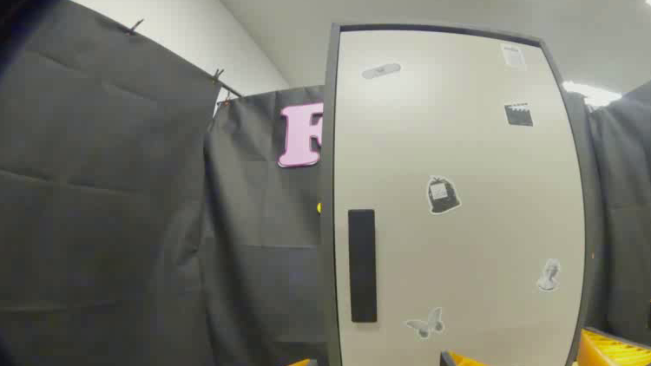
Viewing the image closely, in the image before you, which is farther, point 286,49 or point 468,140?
point 286,49

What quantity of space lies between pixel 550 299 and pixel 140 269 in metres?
1.105

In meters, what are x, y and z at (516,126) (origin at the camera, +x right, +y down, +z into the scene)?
(0.292, -0.112, 0.352)

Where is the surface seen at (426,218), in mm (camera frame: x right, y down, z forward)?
(134, 52, 348)

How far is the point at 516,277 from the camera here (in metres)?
0.304

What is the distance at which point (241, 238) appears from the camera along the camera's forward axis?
1.032m

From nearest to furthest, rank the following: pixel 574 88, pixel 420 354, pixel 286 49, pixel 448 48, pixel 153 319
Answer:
pixel 420 354, pixel 448 48, pixel 153 319, pixel 574 88, pixel 286 49

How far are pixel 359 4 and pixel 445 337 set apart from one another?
107.76 inches

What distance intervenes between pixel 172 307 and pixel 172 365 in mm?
260

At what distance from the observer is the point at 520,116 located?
0.354 metres

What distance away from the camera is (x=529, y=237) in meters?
0.314

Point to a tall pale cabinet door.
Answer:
(459,227)

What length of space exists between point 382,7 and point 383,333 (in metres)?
2.737

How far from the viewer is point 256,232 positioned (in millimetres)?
1044

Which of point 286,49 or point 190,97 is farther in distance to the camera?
point 286,49

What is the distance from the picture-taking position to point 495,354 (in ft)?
0.920

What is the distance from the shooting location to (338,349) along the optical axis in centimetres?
33.1

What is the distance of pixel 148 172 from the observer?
2.907ft
